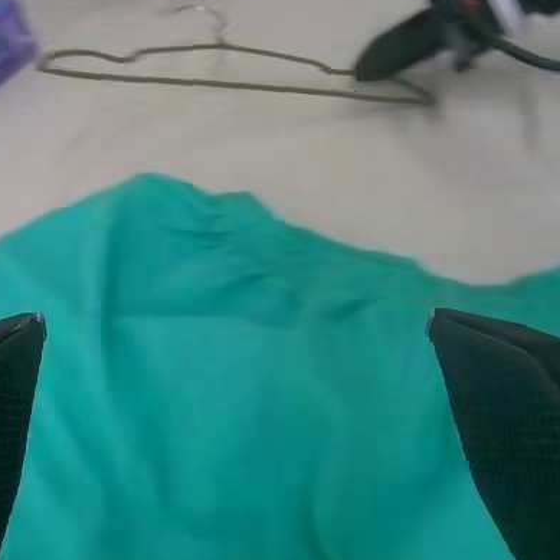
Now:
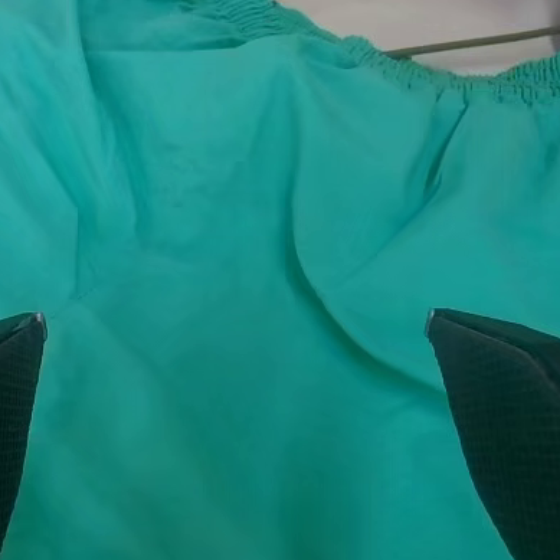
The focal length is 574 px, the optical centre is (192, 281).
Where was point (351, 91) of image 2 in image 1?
[357, 342]
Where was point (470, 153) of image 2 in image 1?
hidden
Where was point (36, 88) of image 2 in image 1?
[66, 356]
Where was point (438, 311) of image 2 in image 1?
on the gripper
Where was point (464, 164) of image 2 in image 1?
hidden
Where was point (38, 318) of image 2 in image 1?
on the gripper
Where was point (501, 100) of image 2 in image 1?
hidden
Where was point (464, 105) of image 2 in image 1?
hidden
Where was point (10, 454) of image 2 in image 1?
on the gripper
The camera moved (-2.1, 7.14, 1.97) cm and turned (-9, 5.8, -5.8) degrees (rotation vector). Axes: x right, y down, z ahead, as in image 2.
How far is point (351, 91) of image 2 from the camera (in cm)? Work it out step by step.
Match in image 1: (357, 342)
Lens distortion: small
With the camera's turn undone = (357, 342) rotated by (9, -5.8, 5.8) degrees = (293, 264)
Shift in y = 264 − 91 = 173 px
Pixels from centre = 264 − 281 = -17 px
Depth = (focal length × move down − pixels from centre × move ahead) / shift = (574 × 7.14 − (-17) × 1.97) / 173 = (4098.36 − (-33.49)) / 173 = 4131.85 / 173 = 23.9 cm
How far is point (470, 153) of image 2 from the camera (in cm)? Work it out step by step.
Match in image 1: hidden, so can't triangulate
Depth ≈ 21.5 cm
